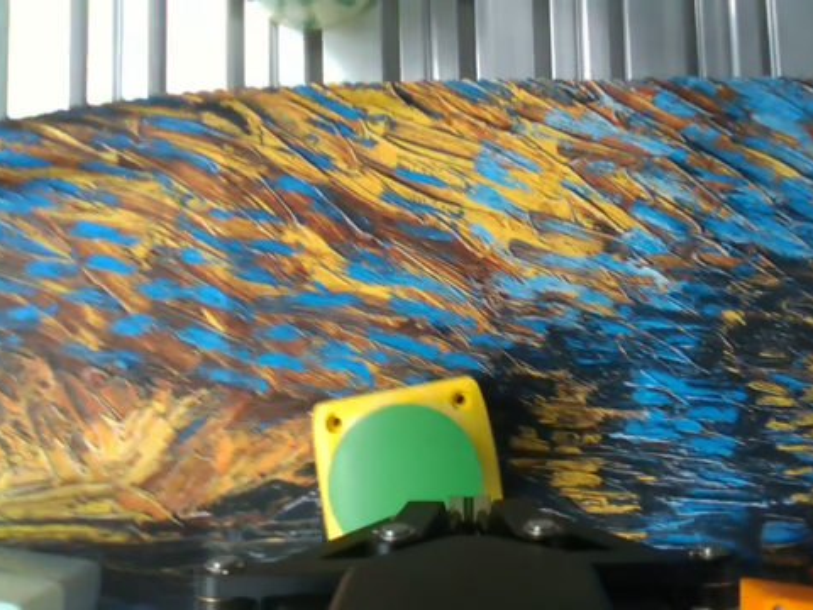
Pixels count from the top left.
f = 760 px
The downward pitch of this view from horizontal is 84 degrees.
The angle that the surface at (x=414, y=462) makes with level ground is 1 degree.
